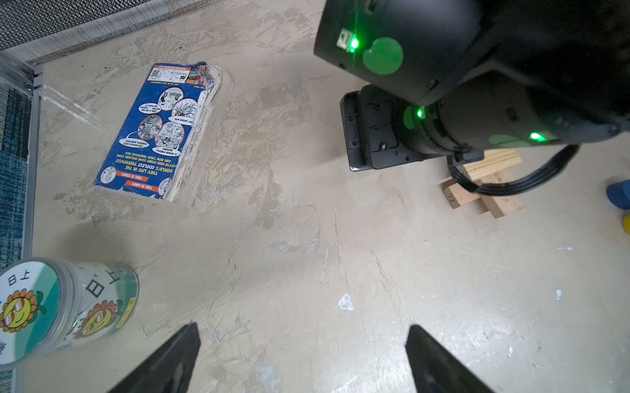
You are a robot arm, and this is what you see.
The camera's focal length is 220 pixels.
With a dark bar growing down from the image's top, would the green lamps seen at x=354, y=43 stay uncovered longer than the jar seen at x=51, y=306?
no
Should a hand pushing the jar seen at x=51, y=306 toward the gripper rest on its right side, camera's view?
no
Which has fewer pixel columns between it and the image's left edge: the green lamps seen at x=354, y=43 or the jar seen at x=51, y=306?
the jar
